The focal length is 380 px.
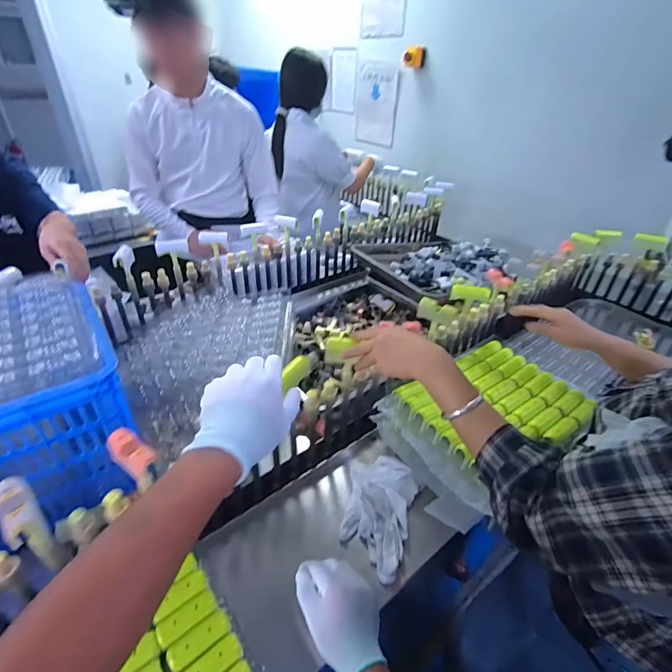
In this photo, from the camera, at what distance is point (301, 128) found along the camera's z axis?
161.0cm

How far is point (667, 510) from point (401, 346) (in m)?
0.324

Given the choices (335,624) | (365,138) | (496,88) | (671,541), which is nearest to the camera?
(671,541)

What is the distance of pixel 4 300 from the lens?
0.663 meters

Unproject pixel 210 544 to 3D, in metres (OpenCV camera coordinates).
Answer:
(-0.213, 0.354, 0.652)

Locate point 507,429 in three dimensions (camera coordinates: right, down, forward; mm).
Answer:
(210, 115, 472)

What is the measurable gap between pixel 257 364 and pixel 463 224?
194.9cm

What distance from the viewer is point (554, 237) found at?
169.0cm

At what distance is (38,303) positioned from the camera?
0.665m

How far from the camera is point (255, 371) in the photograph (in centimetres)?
46.4

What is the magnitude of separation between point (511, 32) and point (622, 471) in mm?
2029

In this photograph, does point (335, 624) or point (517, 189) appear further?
point (517, 189)

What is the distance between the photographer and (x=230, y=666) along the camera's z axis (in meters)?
0.467

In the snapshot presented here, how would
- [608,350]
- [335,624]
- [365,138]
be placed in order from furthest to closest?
[365,138], [608,350], [335,624]

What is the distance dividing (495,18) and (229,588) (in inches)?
90.46

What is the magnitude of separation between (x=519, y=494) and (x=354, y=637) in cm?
28.0

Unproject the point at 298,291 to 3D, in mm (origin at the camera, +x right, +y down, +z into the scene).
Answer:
(-135, -159, 1368)

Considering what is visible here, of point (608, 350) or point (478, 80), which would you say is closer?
point (608, 350)

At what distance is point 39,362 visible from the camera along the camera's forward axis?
570mm

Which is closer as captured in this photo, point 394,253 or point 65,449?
point 65,449

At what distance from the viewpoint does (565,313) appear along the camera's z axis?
2.430 feet

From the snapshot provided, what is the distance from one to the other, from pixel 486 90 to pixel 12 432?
217.1 cm

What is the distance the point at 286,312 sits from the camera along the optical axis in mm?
954
